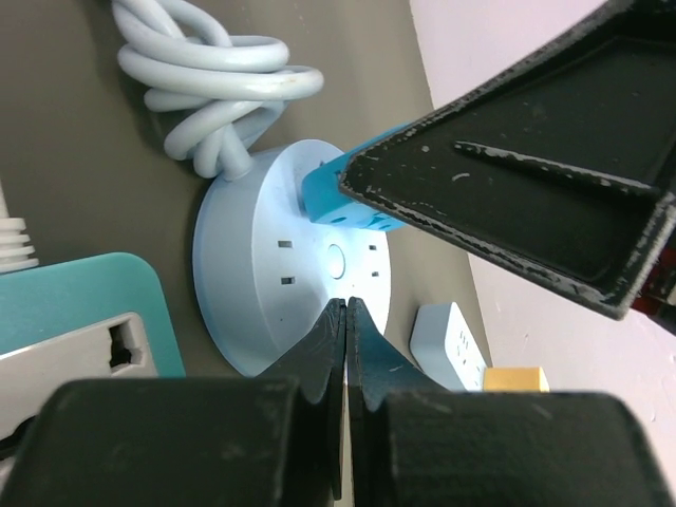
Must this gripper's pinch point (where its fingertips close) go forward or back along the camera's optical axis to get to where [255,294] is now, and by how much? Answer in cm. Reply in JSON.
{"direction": "back", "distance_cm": 2.0}

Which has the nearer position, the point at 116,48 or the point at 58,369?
the point at 58,369

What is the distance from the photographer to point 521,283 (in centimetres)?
46.1

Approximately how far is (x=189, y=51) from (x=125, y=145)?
0.126 ft

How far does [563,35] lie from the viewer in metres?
0.090

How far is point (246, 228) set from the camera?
131mm

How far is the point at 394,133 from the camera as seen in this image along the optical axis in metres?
0.115

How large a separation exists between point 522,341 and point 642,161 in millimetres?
439

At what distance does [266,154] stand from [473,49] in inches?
14.03

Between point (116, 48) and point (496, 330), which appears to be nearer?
point (116, 48)

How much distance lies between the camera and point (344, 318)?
0.122 m

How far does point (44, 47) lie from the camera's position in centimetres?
11.4

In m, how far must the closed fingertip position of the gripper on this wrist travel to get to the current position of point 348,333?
0.041

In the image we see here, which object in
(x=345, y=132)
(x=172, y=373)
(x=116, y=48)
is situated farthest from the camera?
(x=345, y=132)

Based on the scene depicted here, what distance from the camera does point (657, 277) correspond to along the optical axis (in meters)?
0.110

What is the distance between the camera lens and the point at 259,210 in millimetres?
133

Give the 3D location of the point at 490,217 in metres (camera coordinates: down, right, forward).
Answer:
(-0.009, 0.036, 0.100)

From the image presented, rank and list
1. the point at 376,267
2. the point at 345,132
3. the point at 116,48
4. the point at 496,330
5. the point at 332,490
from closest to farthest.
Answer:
the point at 332,490
the point at 116,48
the point at 376,267
the point at 345,132
the point at 496,330

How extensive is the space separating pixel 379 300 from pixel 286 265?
69 mm

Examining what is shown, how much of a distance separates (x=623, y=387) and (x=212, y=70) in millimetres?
510

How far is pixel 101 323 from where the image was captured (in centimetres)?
8.8

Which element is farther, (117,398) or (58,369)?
(58,369)

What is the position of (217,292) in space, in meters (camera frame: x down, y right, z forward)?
(0.012, -0.042, 0.136)

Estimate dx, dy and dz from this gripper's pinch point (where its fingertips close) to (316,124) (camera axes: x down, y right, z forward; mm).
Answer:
(-90, -16, 76)

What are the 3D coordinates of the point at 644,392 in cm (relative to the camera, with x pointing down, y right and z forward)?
(14.7, 32.0, 43.3)

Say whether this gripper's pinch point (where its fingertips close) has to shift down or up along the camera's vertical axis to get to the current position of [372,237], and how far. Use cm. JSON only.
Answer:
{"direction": "up", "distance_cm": 2.7}

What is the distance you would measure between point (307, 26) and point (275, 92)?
133mm
